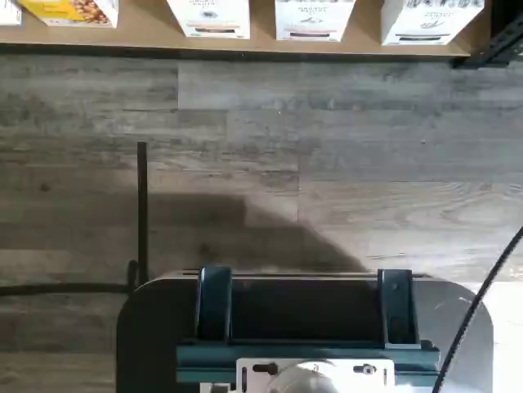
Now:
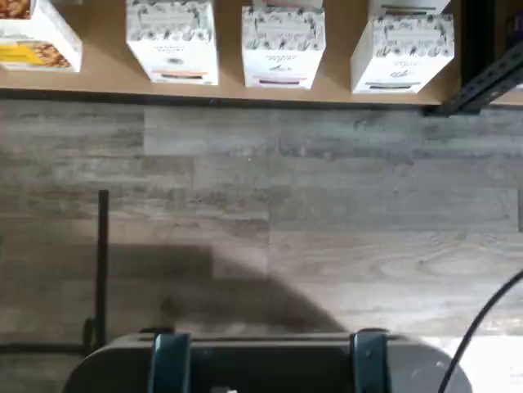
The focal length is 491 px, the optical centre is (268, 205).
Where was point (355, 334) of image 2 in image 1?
[382, 270]
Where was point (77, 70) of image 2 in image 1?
[114, 26]
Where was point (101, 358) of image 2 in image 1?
[152, 288]
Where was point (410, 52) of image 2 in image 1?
[440, 3]
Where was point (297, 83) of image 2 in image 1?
[328, 35]
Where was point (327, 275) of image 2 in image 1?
[354, 223]
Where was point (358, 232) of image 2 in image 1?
[385, 183]
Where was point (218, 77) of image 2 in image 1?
[250, 30]
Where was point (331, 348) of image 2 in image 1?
[360, 282]
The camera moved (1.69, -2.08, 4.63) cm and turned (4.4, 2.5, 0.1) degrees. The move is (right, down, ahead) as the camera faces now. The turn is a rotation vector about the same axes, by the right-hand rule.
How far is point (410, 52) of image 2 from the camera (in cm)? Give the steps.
In image 1: (440, 3)
Lens distortion: small
Without the rotation = (440, 3) rotated by (-4.4, -2.5, -0.1) degrees = (412, 48)
Disparity in y = 48 - 52 = -4 px, too small to triangulate
Estimated depth ≈ 72.1 cm
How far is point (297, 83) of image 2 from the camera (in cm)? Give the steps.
In image 1: (328, 35)
Lens distortion: small
Without the rotation = (328, 35) rotated by (-4.4, -2.5, -0.1) degrees = (305, 77)
Disparity in x = 305 - 297 = 8 px, too small to triangulate
Estimated depth ≈ 86.6 cm
